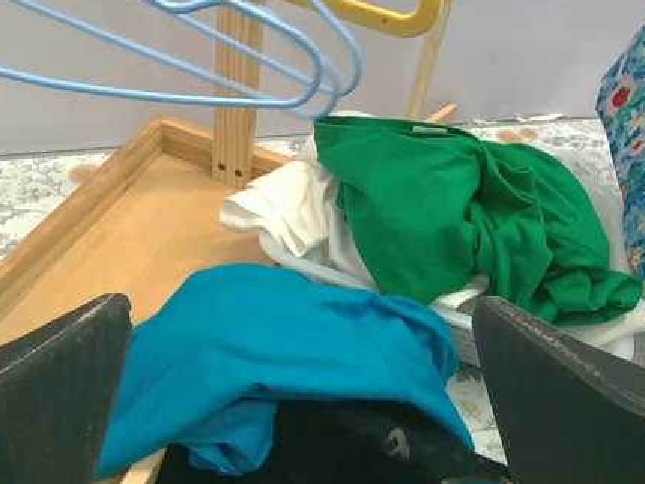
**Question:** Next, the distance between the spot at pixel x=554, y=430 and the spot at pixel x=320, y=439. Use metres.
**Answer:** Just about 0.356 metres.

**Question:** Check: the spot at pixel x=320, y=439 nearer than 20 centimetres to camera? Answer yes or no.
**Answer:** no

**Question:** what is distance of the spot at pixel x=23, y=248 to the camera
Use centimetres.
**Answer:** Approximately 56.6 centimetres.

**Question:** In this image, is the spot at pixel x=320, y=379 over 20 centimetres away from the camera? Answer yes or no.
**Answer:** yes

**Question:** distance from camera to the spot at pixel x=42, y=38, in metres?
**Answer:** Depth: 0.663 metres.

